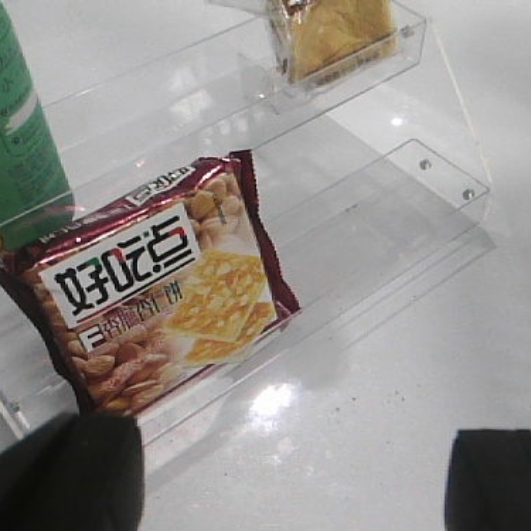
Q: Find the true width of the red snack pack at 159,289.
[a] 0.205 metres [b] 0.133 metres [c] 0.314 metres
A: [b]
